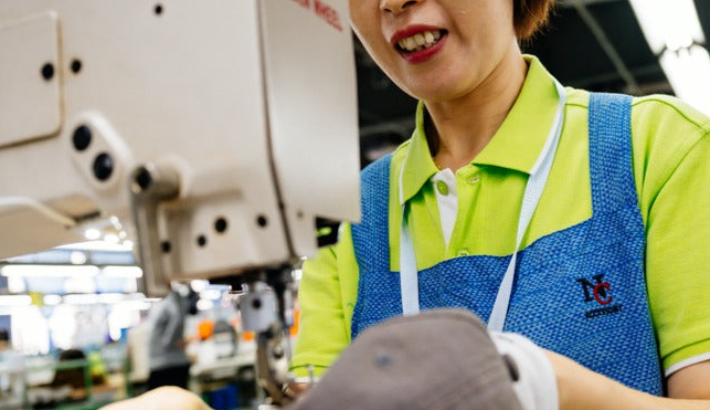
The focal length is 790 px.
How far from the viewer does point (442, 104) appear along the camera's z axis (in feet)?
3.80

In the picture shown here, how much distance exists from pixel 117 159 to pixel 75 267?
999 centimetres

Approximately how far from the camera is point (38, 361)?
24.1ft

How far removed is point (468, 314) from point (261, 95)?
0.26m

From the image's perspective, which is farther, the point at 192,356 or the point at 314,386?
the point at 192,356

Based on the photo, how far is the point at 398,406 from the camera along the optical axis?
0.47 metres

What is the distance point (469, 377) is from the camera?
1.59 feet

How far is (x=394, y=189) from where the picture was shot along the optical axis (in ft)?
3.82

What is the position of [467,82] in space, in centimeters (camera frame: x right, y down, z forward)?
(14, -16, 100)

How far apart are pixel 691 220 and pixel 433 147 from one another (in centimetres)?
45

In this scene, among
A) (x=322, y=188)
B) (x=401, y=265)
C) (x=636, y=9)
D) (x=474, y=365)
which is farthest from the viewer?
(x=636, y=9)

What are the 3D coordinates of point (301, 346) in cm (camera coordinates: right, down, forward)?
(-7, 20, 112)

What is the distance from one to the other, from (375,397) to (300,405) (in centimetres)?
5

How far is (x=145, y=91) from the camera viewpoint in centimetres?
71

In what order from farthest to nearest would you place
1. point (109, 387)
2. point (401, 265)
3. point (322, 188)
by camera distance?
point (109, 387), point (401, 265), point (322, 188)

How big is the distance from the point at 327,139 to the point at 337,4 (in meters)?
0.14

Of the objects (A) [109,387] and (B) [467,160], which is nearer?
(B) [467,160]

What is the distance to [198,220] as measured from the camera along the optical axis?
0.70 metres

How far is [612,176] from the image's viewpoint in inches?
36.6

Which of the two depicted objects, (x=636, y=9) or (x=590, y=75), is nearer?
(x=636, y=9)

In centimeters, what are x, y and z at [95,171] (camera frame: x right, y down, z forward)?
(-23, -3, 71)

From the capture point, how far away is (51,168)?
2.45 ft

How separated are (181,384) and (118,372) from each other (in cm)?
237
